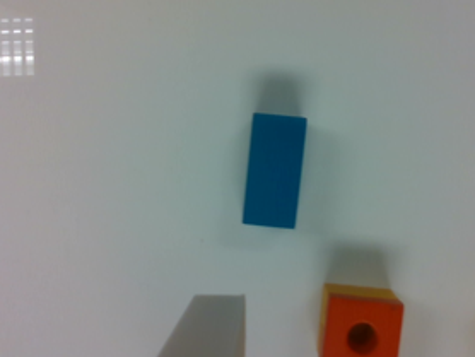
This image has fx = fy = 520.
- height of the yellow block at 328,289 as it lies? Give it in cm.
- It stands 1.9 cm high.
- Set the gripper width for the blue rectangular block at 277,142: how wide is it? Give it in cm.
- It's about 2.7 cm across.
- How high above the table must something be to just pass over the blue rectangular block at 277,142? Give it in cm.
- It reaches 2.6 cm.
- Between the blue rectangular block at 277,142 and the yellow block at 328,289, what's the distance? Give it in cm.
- My estimate is 8.9 cm.
